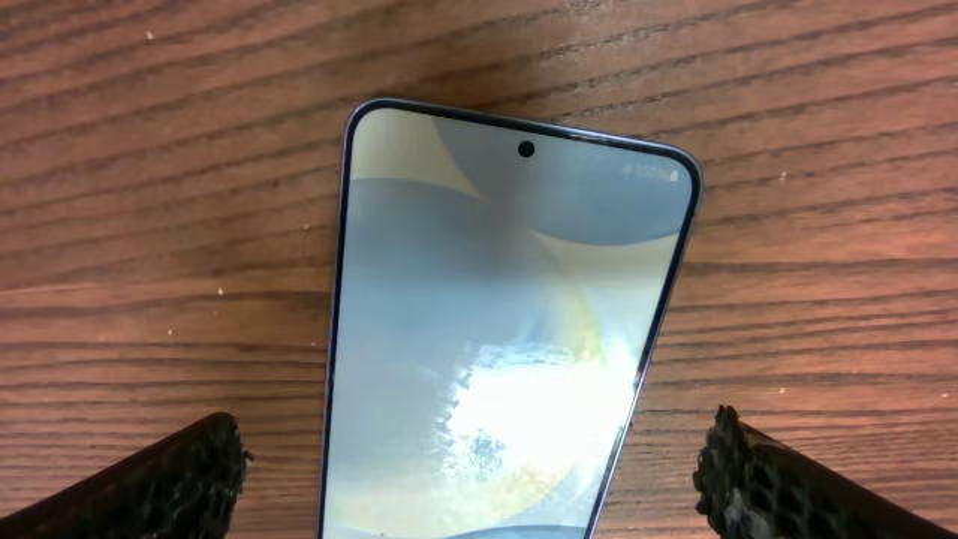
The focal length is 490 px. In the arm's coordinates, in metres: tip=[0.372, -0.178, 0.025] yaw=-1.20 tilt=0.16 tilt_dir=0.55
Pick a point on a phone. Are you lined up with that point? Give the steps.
Phone: pixel (517, 217)
Spot straight below the gripper: (479, 368)
Gap right in the image ≈ 0.009 m
Gap up in the image ≈ 0.039 m
Image right, in the arm's axes = (cos(yaw), sin(yaw)) = (cos(-1.20), sin(-1.20)) = (0.362, -0.932)
Image up, in the arm's axes = (-sin(yaw), cos(yaw)) = (0.932, 0.362)
Move = gap right × image right + gap up × image up = 0.009 × (0.362, -0.932) + 0.039 × (0.932, 0.362) = (0.040, 0.006) m
Target = tip + move = (0.372, -0.178) + (0.040, 0.006) = (0.412, -0.172) m
Distance to move = √(0.040² + 0.006²) = 0.040 m
Lined up (within 0.02 m)? 0.040 ≥ 0.02, so no
